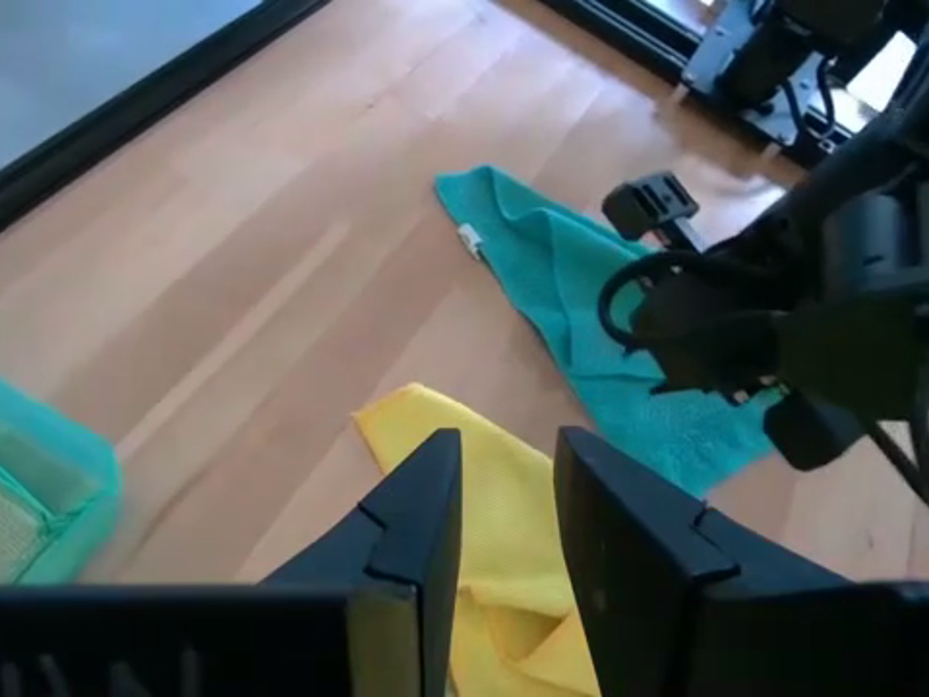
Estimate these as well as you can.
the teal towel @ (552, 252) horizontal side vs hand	right
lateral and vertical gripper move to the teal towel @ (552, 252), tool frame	right: 70 mm, down: 35 mm
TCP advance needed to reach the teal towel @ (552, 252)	379 mm
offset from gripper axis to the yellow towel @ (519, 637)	right: 30 mm, down: 206 mm
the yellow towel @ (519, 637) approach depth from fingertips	171 mm
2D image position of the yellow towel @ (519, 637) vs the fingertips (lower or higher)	lower
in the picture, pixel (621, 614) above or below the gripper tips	below
